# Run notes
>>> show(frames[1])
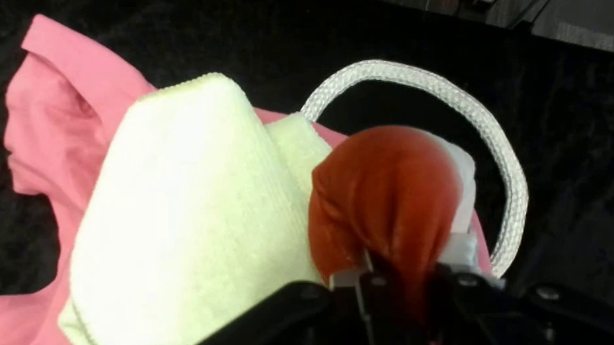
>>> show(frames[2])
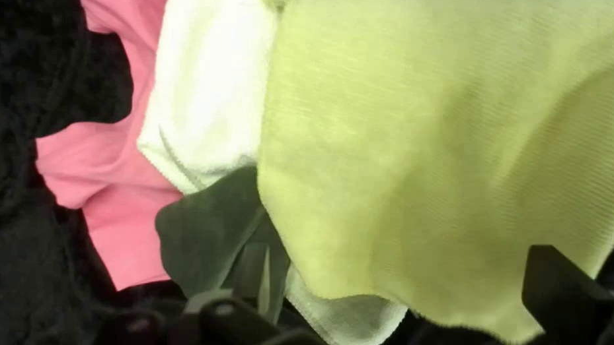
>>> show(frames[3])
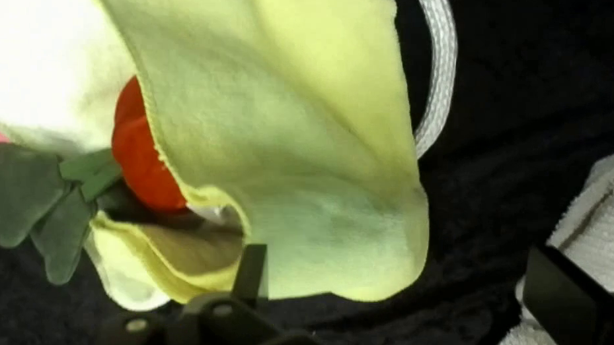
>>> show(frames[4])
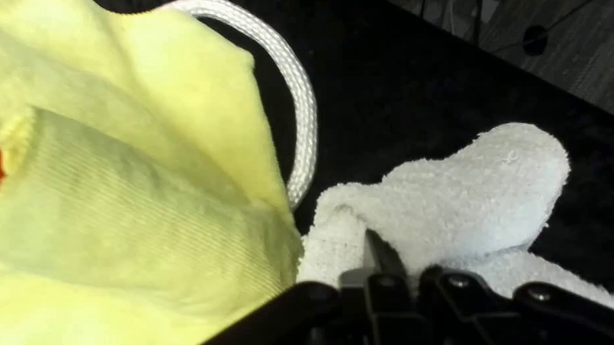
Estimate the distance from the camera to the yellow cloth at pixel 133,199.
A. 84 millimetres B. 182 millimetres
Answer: B
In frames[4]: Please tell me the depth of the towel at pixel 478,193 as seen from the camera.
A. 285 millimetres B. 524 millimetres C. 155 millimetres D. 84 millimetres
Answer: C
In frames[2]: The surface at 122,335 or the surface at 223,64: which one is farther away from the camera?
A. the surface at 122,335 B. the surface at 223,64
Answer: B
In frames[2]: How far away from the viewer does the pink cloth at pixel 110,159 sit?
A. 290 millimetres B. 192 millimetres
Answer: A
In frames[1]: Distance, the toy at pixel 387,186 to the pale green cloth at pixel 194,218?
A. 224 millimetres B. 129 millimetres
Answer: B
